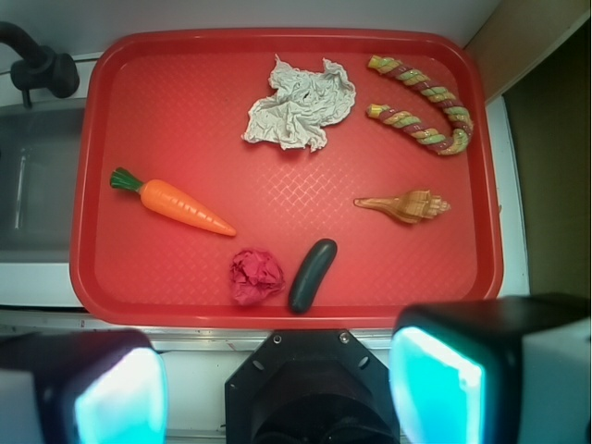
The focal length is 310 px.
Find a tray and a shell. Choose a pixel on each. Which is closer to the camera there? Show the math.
Tray: at (129, 92), depth ≈ 30.8 cm
Shell: at (409, 206), depth ≈ 27.3 cm
Comparison: 27.3 < 30.8
Answer: shell
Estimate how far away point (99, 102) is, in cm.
29.8
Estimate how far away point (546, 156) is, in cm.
27.6
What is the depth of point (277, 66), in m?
0.31
